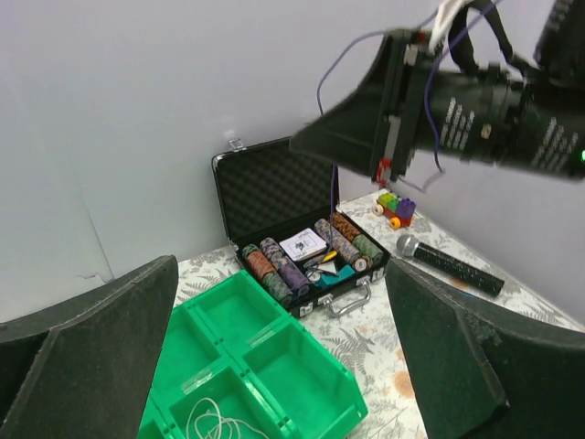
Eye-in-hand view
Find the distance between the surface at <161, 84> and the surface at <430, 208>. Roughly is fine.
Approximately 740mm
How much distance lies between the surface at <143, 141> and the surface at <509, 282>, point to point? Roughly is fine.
Approximately 806mm
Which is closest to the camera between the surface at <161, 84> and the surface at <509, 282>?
The surface at <161, 84>
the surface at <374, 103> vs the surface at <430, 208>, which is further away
The surface at <430, 208>
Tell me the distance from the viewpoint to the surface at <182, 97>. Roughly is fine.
Approximately 642mm
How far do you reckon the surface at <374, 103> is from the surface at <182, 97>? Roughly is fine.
Approximately 483mm
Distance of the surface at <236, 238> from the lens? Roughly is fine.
Approximately 804mm
